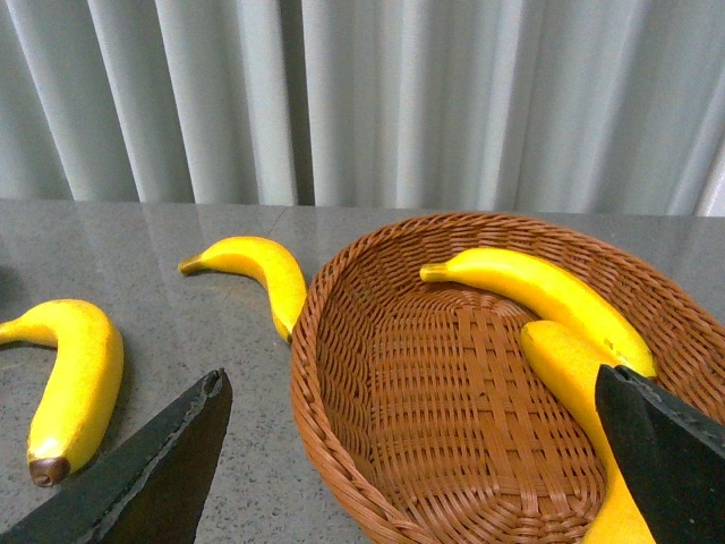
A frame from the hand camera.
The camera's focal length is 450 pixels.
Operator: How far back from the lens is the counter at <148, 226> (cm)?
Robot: 56.9 cm
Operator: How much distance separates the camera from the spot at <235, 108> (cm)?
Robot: 61.2 cm
